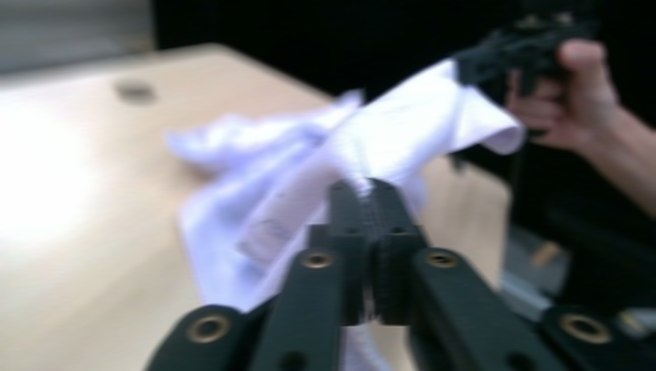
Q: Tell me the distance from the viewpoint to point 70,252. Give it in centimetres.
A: 25.9 cm.
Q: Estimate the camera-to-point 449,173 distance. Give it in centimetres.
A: 51.1 cm.
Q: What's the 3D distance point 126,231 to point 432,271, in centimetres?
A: 29.6 cm.
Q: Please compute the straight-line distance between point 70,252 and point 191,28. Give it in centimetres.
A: 126.8 cm.
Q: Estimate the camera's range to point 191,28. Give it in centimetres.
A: 129.0 cm.
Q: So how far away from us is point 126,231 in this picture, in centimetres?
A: 28.8 cm.
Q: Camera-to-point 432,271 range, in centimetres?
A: 6.7 cm.
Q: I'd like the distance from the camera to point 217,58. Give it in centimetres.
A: 63.7 cm.
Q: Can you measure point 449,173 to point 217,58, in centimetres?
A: 47.3 cm.
